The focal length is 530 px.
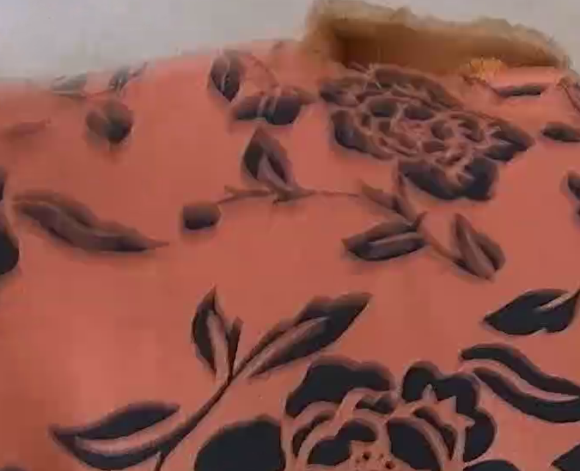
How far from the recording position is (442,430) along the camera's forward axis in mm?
100

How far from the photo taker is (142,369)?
10.6cm

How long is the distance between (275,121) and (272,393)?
0.311 ft

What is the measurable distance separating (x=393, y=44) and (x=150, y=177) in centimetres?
11.9

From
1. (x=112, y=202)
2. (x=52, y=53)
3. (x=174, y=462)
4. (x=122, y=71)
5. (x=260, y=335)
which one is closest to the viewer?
(x=174, y=462)

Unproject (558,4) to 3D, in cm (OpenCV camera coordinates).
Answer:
(20.7, -19.6, 35.5)

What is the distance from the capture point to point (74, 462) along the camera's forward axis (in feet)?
0.300

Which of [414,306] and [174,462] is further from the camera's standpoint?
[414,306]

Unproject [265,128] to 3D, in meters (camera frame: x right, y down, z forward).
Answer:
(-0.007, -0.034, 0.166)

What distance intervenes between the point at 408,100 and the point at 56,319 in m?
0.136

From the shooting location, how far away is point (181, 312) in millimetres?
117

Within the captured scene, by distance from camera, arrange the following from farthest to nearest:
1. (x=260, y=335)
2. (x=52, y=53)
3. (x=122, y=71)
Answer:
1. (x=52, y=53)
2. (x=122, y=71)
3. (x=260, y=335)

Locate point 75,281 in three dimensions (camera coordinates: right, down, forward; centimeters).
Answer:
(-5.2, 0.9, 12.1)

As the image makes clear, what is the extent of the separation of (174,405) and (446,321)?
0.064 m

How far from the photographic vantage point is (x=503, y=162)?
0.163 m

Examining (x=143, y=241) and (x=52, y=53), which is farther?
(x=52, y=53)

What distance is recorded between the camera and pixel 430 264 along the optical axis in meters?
0.131

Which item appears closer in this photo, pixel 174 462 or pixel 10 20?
pixel 174 462

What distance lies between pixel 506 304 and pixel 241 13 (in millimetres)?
224

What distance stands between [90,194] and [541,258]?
12.6 centimetres

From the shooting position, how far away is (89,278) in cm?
12.2

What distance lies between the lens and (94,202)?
0.140m

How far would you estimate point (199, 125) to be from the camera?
16.7 cm
